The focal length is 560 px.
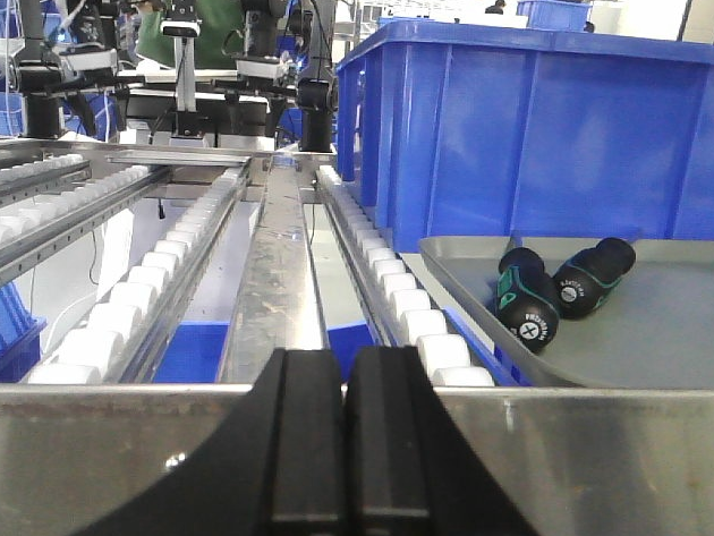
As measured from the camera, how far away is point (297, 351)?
0.107 m

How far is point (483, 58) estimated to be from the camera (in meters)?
0.401

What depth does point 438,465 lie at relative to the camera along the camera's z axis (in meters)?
0.077

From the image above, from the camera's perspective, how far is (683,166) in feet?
1.468

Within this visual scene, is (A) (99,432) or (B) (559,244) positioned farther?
(B) (559,244)

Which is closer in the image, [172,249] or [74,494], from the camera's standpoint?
[74,494]

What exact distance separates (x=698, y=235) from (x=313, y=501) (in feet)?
1.600

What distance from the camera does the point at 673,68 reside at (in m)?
0.419

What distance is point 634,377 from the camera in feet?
0.826

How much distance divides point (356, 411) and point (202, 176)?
3.127ft

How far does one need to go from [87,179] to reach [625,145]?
89.1 cm

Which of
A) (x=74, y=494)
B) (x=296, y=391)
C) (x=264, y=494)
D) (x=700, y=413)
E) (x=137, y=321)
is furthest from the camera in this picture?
(x=137, y=321)

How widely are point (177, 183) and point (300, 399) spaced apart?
95.9 cm

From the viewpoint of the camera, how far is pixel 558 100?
16.45 inches

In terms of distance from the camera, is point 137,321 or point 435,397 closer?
point 435,397

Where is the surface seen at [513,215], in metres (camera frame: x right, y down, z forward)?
(0.123, -0.041, 0.441)

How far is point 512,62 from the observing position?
0.404 meters

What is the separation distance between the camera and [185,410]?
0.158 metres

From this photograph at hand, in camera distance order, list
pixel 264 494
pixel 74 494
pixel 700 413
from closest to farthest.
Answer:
pixel 264 494 → pixel 74 494 → pixel 700 413

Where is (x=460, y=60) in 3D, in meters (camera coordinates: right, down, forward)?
(0.075, -0.149, 0.400)

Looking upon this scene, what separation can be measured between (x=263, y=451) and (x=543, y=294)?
219 millimetres

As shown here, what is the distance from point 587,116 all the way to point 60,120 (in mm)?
1066

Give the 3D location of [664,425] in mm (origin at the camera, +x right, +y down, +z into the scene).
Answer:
(91, 47, 172)
